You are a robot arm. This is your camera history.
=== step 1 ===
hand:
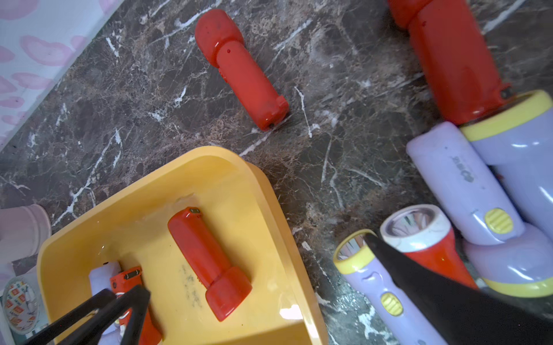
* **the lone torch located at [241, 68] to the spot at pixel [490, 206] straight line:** 23.2 centimeters
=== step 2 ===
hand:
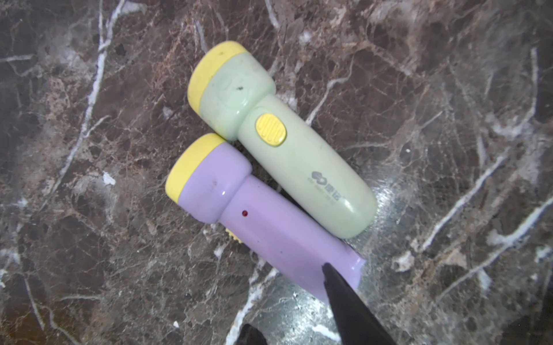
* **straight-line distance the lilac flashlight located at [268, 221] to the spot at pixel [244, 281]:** 6.5 centimeters
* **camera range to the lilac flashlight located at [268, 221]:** 10.6 centimeters
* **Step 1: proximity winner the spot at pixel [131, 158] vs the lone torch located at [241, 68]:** the lone torch located at [241, 68]
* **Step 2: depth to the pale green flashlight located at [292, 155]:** 10.3 centimeters
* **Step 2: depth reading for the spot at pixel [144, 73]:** 13.4 centimeters
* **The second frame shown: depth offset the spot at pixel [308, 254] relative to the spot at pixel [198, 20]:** -2.9 centimeters
